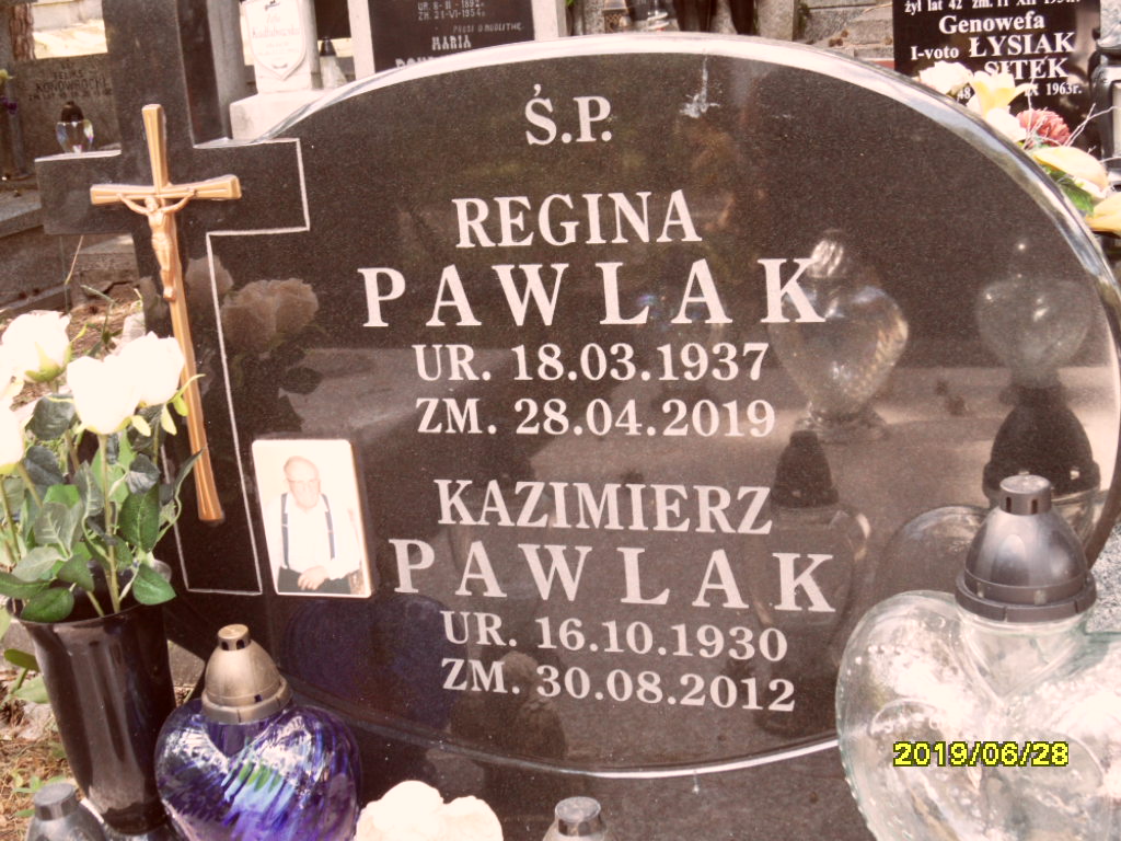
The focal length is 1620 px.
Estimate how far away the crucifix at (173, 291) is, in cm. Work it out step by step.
Opposite edges: (103, 183), (218, 523)
True size ≈ 31.7 cm
Size in pixels = √((218 - 103)² + (523 - 183)²) = 359 px
Depth = focal length · true size / size in pixels = 1620 · 31.7 / 359 = 143.0 cm
